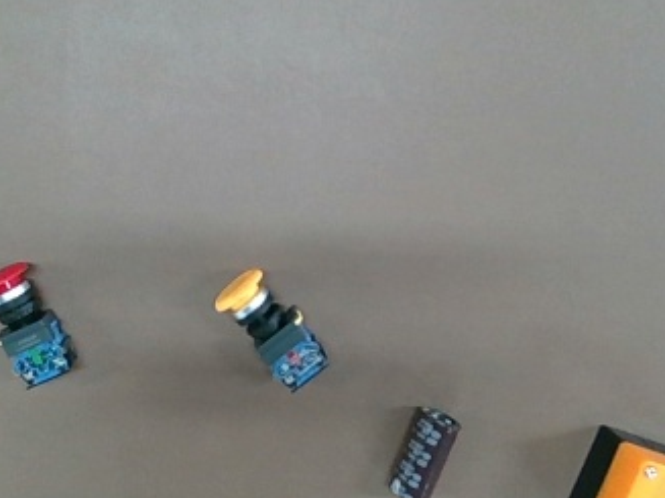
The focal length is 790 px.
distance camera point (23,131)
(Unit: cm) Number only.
50.0
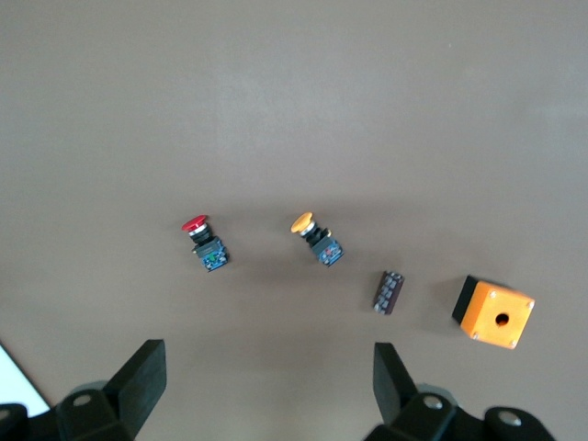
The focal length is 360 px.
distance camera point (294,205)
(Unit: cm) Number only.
52.9
